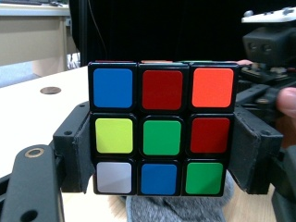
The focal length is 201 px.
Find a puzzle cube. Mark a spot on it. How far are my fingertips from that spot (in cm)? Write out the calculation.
Where the fingertips would meet: at (154, 122), depth: about 11.2 cm
Puzzle cube: at (162, 132), depth: about 8.9 cm
Forward = object depth - fingertip depth = 8.9 - 11.2 = -2.3 cm
Right of the fingertips: about 0.1 cm
Down from the fingertips: about 0.3 cm
Straight-line distance = sqrt(forward^2 + right^2 + down^2) = sqrt((-2.3)^2 + 0.1^2 + 0.3^2) = 2.3 cm
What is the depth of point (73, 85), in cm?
51.6
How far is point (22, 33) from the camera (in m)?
1.471
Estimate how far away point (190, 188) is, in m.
0.093
